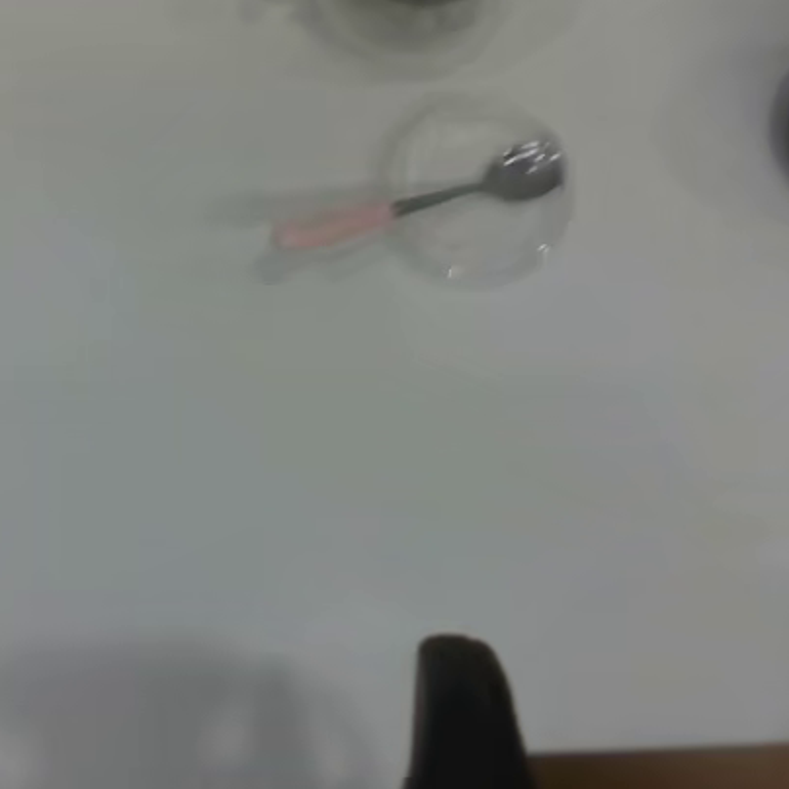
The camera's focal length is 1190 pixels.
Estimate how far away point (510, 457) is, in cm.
53.3
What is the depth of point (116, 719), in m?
0.51
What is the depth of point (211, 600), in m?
0.52
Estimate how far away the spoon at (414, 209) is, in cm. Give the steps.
Actual size ≈ 13.0 cm
Edges: (295, 249), (563, 159)
Apparent size = sqrt((563 - 295)^2 + (249 - 159)^2) = 283 px
Distance from the camera = focal length * actual size / apparent size = 1190 * 13.0 / 283 = 54.7 cm
